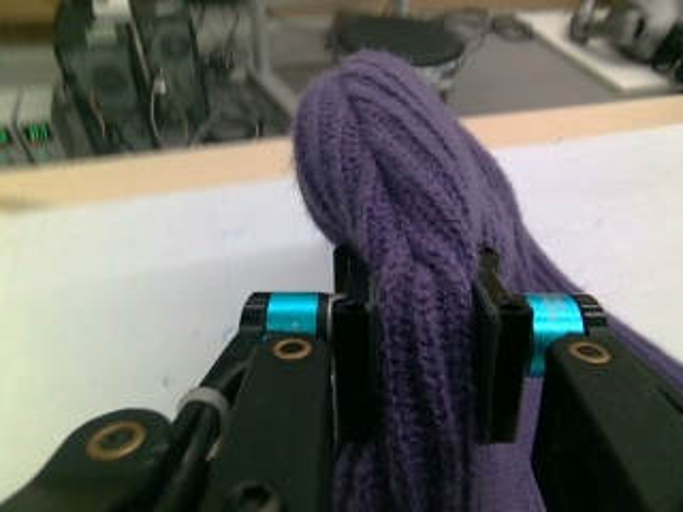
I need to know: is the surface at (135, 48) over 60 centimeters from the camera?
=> Yes
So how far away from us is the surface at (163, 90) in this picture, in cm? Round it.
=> About 138 centimeters from the camera.
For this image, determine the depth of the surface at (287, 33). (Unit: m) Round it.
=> That's 2.23 meters.
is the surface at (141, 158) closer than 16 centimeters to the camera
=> No
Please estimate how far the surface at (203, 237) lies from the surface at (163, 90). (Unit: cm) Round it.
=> 129 centimeters
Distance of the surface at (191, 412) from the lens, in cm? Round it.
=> 6 centimeters, roughly.
